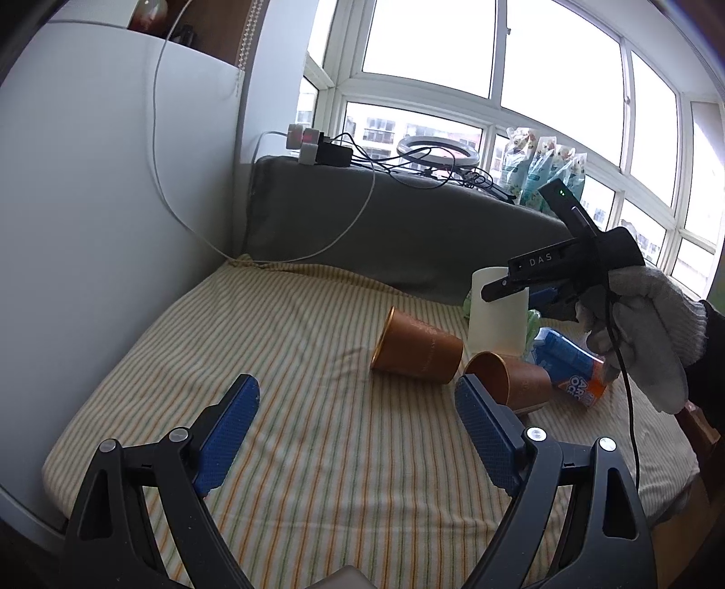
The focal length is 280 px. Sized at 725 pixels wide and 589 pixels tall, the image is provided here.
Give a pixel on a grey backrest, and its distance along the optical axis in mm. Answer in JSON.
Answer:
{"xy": [408, 235], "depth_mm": 477}

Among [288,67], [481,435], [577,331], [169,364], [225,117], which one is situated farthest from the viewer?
[288,67]

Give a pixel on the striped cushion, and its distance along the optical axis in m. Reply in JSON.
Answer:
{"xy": [295, 363], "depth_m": 0.287}

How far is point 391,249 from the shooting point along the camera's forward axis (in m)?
0.49

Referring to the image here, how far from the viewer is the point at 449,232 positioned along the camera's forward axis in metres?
0.47

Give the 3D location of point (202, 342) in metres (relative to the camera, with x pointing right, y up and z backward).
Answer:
(-0.178, -0.047, -0.283)

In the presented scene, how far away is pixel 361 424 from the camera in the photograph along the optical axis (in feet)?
0.75

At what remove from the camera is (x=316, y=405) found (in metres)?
0.24

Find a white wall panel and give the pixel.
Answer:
(91, 204)

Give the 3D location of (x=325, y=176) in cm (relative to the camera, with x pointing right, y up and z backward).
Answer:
(-5.7, 22.2, -45.6)

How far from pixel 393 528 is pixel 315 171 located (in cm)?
50.7

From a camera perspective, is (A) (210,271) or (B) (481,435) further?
(A) (210,271)

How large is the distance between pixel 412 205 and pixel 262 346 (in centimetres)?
33.3

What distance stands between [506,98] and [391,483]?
4.830ft

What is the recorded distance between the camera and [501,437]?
70mm

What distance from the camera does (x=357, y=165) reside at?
478 mm

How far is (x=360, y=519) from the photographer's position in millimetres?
149

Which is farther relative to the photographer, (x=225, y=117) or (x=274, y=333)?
(x=225, y=117)

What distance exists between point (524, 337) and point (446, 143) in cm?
72.3

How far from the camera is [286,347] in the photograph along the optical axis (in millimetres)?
307
